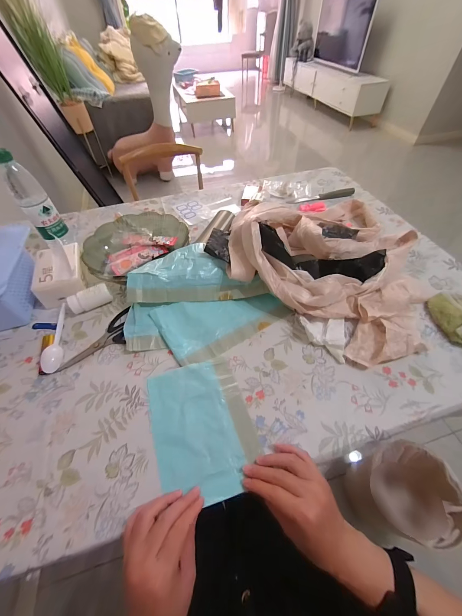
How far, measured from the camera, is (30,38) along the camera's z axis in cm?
166.1

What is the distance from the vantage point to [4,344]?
1.571 ft

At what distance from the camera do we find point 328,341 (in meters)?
0.442

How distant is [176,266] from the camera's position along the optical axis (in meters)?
0.510

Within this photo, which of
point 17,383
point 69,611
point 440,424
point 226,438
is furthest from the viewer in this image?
point 440,424

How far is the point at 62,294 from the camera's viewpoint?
51.0 centimetres

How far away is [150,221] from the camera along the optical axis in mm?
658

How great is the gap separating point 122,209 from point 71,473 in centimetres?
68.9

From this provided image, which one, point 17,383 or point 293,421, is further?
point 17,383

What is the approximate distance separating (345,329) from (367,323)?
0.040m

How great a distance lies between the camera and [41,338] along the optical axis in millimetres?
483

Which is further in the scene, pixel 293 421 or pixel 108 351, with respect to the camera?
pixel 108 351

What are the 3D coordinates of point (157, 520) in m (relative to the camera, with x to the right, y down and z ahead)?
(-0.086, 0.251, 0.290)

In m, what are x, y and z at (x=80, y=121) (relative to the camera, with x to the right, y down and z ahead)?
(-1.233, -1.529, 2.015)

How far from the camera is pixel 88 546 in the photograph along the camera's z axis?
0.298 metres

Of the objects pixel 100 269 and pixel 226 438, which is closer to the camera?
pixel 226 438

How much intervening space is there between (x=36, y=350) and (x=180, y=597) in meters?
0.441

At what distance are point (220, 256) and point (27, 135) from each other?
66.75 inches

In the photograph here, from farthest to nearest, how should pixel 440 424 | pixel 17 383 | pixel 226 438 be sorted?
1. pixel 440 424
2. pixel 17 383
3. pixel 226 438

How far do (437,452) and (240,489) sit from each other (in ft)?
3.665

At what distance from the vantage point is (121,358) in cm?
45.2

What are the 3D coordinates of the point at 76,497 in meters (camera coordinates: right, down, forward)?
(-0.207, 0.254, 0.327)

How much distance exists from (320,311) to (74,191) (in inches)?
85.00
